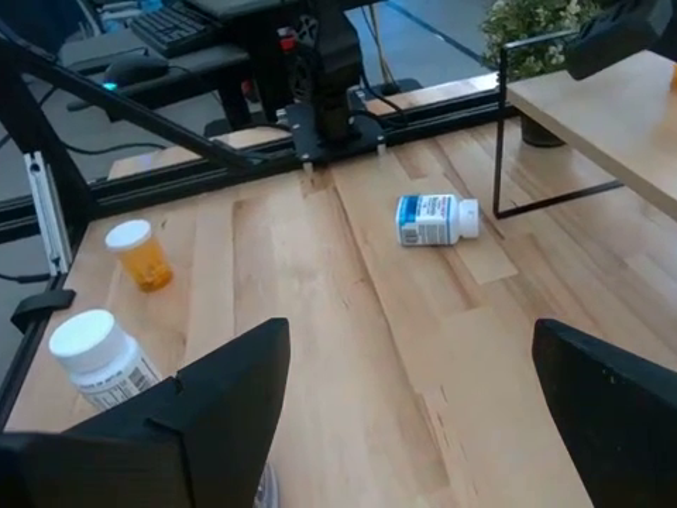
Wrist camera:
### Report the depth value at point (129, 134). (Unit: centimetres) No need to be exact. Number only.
80

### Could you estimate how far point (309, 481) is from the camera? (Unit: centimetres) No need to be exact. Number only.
31

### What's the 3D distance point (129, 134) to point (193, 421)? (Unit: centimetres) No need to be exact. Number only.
83

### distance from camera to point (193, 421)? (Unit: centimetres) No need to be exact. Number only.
6

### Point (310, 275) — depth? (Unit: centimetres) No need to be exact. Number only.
48

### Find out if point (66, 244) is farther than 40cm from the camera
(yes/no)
Yes

